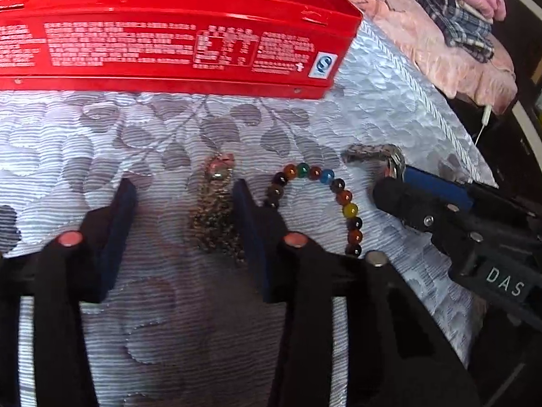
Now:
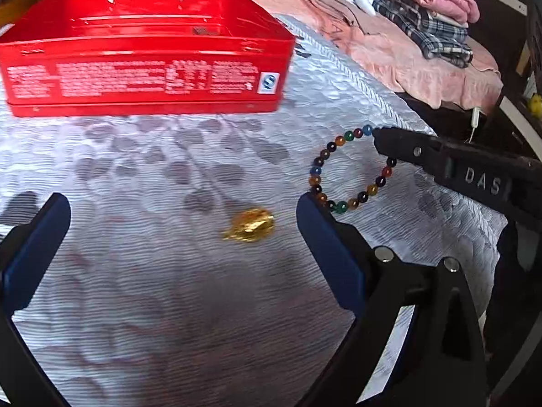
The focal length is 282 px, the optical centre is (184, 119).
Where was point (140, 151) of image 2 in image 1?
[156, 148]
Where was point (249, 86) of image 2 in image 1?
[300, 66]
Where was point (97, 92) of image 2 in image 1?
[98, 61]
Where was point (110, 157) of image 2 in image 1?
[115, 157]
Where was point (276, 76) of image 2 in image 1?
[333, 58]
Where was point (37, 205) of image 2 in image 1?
[17, 226]
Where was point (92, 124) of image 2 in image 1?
[91, 103]
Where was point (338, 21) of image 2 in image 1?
out of view
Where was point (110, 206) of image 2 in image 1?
hidden
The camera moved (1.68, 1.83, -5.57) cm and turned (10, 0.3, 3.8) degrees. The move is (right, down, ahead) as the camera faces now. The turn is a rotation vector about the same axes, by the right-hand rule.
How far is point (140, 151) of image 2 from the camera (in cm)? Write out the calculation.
Same point in image 1: (156, 148)
Lens distortion: small
With the camera's turn undone = (156, 148) rotated by (-10, -0.3, -3.8) degrees = (157, 201)
Disparity in y = 201 - 151 = 50 px
Pixels from centre = 201 - 119 = 82 px
Depth = (focal length * move down - pixels from centre * move ahead) / disparity = (282 * 1.83 - 82 * (-5.57)) / 50 = (516.06 - (-456.74)) / 50 = 972.8 / 50 = 19.5 cm
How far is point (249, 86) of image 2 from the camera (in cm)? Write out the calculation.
Same point in image 1: (300, 66)
Lens distortion: too large to triangulate
Depth by eye ~ 22.0 cm
